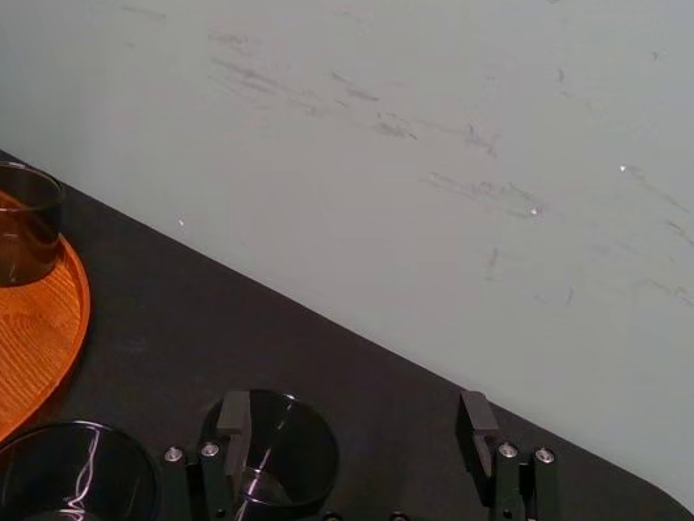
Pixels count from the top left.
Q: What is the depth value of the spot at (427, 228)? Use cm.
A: 40.1
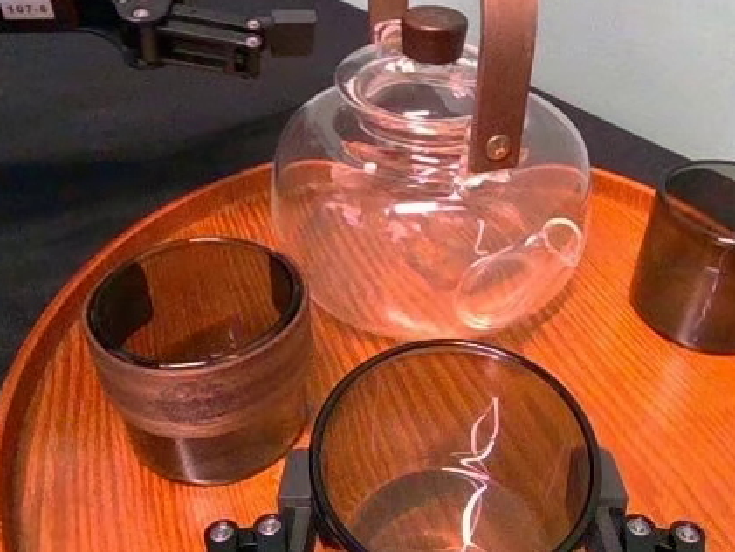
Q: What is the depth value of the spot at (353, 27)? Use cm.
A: 63.2
